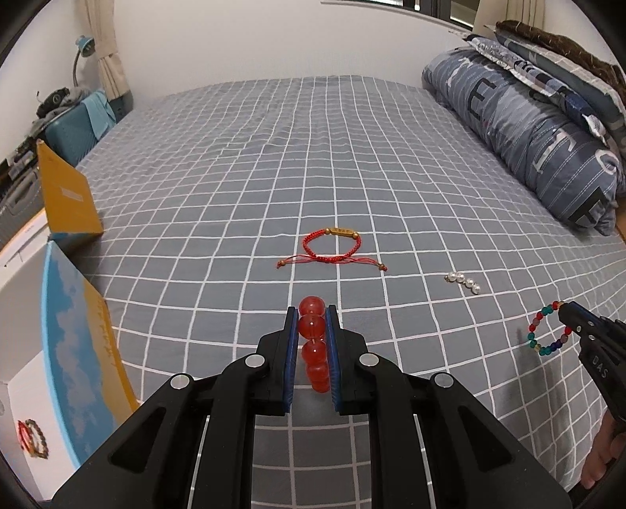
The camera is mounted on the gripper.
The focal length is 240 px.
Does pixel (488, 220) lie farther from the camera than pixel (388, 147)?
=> nope
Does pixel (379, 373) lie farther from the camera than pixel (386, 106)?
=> nope
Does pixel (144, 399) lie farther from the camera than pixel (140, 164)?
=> nope
